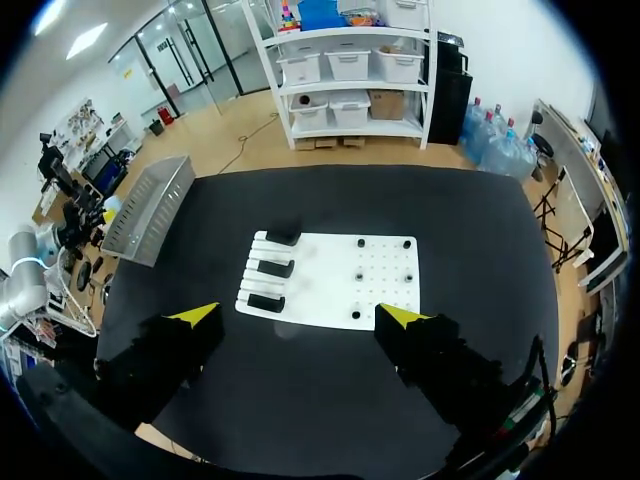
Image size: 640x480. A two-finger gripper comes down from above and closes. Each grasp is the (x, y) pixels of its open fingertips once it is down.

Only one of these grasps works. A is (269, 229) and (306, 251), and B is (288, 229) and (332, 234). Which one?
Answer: A

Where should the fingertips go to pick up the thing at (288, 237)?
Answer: [[282, 259], [292, 227]]

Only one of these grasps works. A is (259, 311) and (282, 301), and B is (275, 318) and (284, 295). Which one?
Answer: B

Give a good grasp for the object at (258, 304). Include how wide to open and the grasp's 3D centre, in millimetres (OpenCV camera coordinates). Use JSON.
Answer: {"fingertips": [[268, 318], [273, 293]], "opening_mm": 42, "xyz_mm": [-57, 117, 321]}

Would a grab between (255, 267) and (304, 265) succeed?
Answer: Yes

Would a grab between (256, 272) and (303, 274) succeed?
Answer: Yes

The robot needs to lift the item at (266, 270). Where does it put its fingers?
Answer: [[276, 283], [281, 260]]

